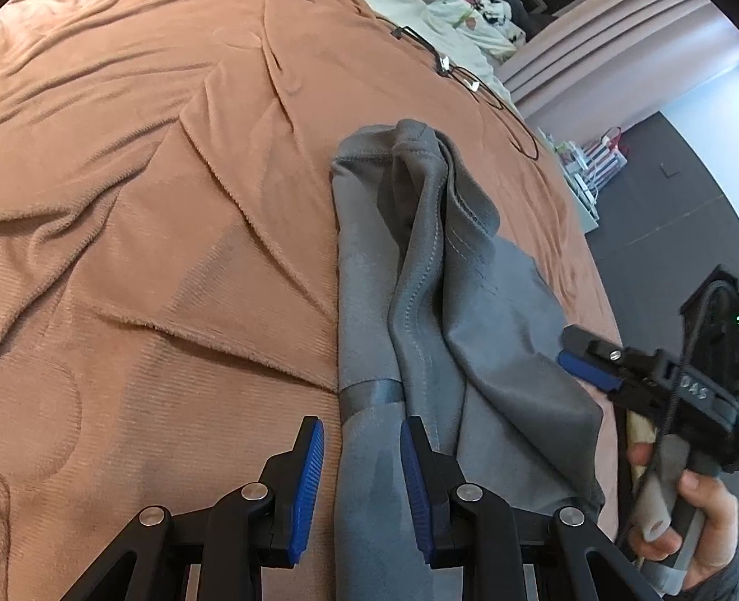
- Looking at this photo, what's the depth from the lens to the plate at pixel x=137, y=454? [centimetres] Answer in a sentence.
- I'd need a view that shows the plate, and this one doesn't.
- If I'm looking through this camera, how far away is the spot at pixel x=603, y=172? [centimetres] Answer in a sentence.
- I'd say 133.4 cm.
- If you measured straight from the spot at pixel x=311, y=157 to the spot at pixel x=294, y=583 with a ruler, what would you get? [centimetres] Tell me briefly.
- About 24.4 cm apart.
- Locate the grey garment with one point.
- x=385, y=295
